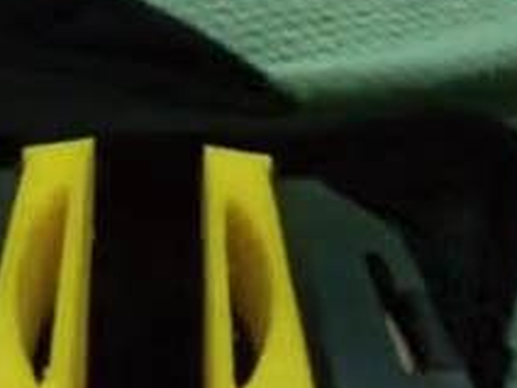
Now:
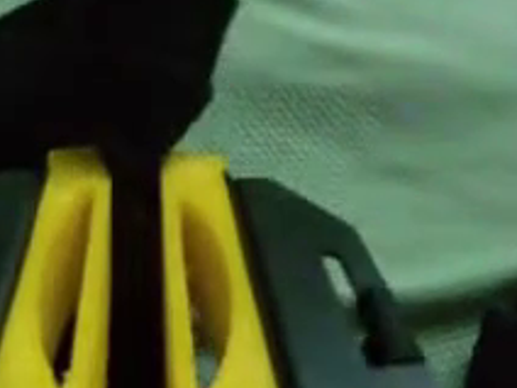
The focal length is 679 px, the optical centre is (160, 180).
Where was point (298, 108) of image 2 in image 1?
out of view
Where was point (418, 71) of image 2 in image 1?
out of view
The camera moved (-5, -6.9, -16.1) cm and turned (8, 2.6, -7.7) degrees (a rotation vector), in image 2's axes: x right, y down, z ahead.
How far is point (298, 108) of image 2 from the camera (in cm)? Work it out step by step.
In image 1: out of view, so can't triangulate
Depth: about 47.1 cm
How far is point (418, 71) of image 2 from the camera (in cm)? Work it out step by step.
In image 1: out of view, so can't triangulate
Depth: about 50.8 cm
